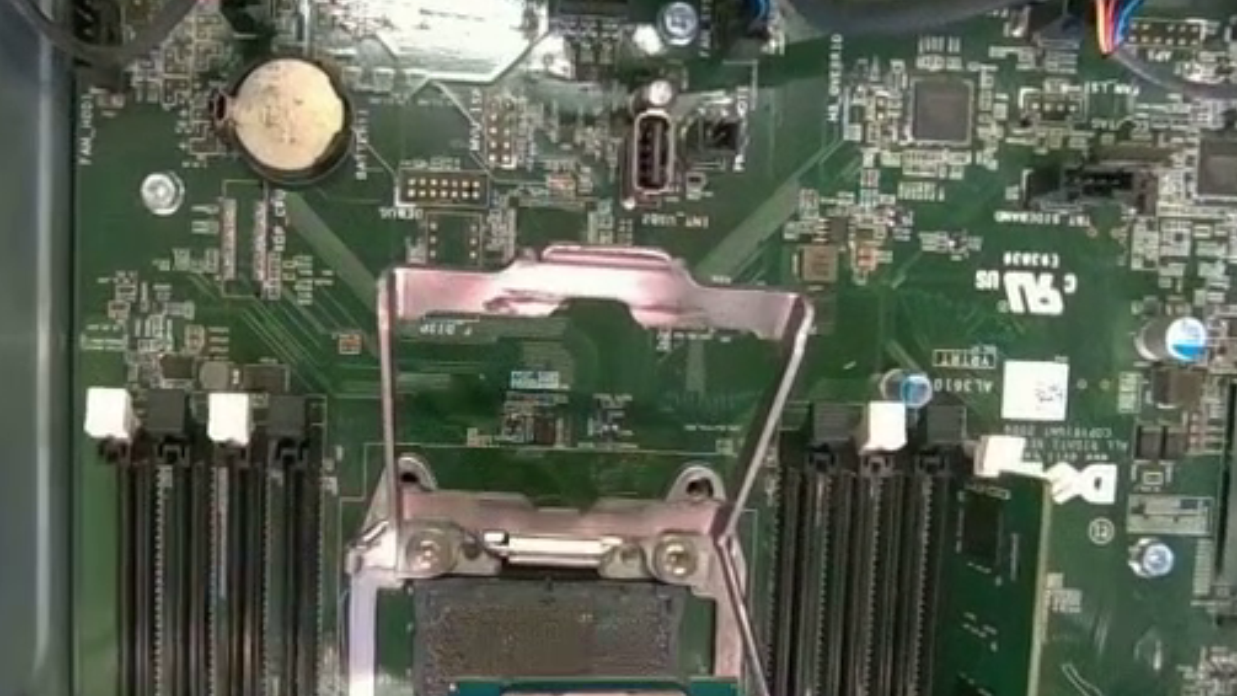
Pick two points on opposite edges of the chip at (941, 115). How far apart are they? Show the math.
Real size ≈ 1.3 cm
Opposite edges: (941, 77), (941, 143)
Size in pixels = 143 − 77 = 66 px
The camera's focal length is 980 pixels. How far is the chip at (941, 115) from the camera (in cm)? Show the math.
Distance from the camera = focal length × real size / size in pixels = 980 × 1.3 / 66 = 19.3 cm
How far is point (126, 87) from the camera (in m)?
0.180
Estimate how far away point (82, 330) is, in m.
0.183
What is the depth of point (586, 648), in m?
0.186
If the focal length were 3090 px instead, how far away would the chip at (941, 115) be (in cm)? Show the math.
Distance from the camera = focal length × real size / size in pixels = 3090 × 1.3 / 66 = 60.9 cm
